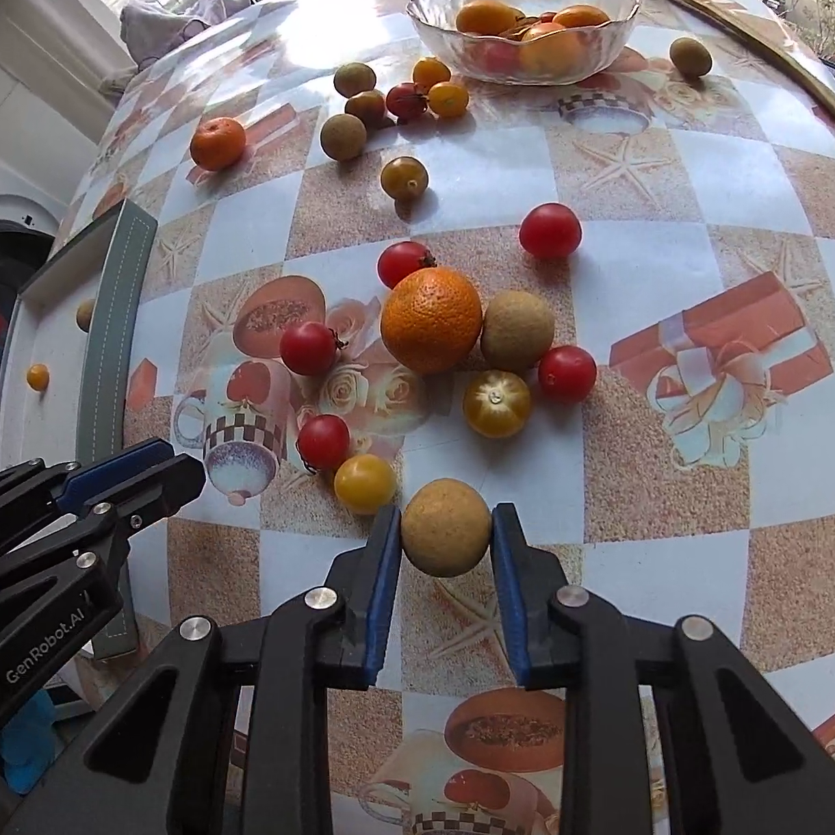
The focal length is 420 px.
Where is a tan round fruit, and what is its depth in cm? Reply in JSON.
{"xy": [444, 521], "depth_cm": 10.7}
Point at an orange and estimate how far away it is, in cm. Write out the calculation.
Position in the image: (432, 317)
Endpoints: (394, 357), (470, 281)
Span in pixels = √((470 - 394)² + (357 - 281)²) = 107 px
Actual span ≈ 3.6 cm
Distance = focal length · actual span / span in pixels = 420 · 3.6 / 107 = 14.1 cm
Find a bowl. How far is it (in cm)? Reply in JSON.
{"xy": [482, 51], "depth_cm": 14.5}
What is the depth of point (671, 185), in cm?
15.0
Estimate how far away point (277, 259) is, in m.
0.190
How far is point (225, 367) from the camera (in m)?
0.185
